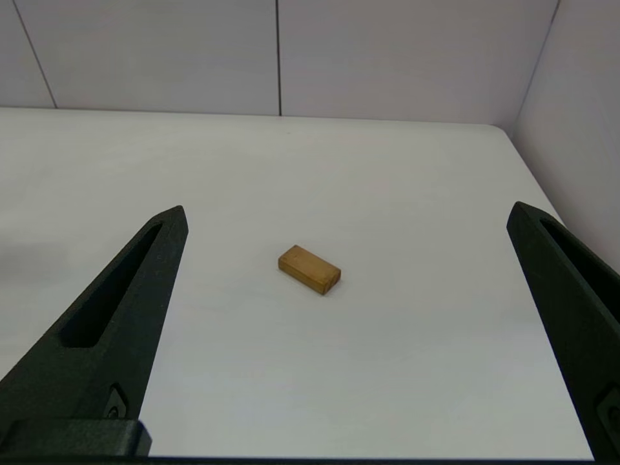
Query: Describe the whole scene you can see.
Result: A small brown rectangular block, which looks like wood, lies on a plain white tabletop. Pale grey panels stand behind the table and along its right side. My two dark gripper fingers are visible at the left and right edges of the view.
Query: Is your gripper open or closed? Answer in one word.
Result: Open
Query: the spot at pixel (217,26) or the spot at (309,269) nearer to camera
Result: The spot at (309,269).
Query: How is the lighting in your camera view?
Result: Fairly even, with soft shadows
Query: Which is at less depth: the spot at pixel (618,287) or the spot at pixel (606,134)?
Result: The spot at pixel (618,287).
